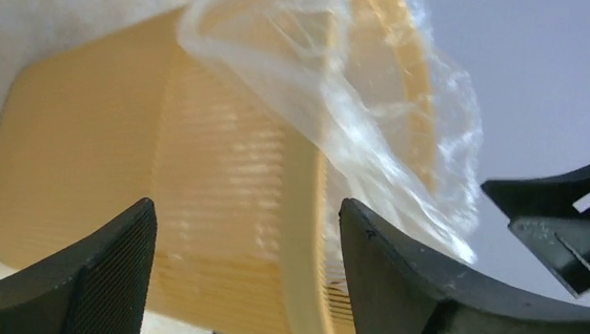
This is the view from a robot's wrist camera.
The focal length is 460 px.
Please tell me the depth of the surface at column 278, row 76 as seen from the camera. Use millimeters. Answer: It's roughly 209 mm from the lens.
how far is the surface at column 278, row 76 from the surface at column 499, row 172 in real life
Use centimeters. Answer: Roughly 70.9 cm in a straight line.
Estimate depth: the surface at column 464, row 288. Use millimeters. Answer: I'd say 84 mm.
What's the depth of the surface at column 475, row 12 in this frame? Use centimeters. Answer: About 76.1 cm from the camera.
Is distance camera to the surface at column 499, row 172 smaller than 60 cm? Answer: No.
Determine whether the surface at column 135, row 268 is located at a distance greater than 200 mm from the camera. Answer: No.
